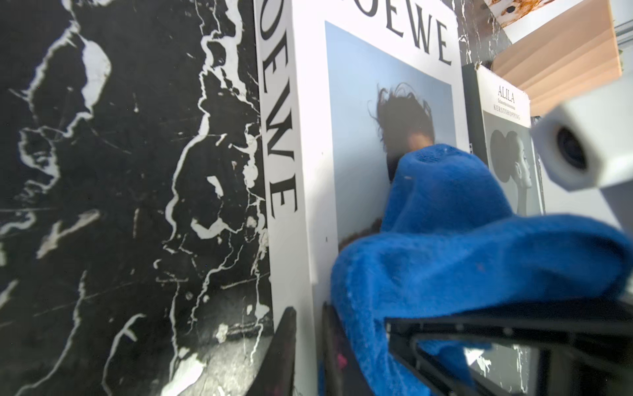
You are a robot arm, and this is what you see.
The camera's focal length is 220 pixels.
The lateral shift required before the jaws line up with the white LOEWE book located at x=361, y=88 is 29 mm right.
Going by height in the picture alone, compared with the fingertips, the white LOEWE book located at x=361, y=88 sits higher.
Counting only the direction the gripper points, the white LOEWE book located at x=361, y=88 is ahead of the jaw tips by 80 mm.
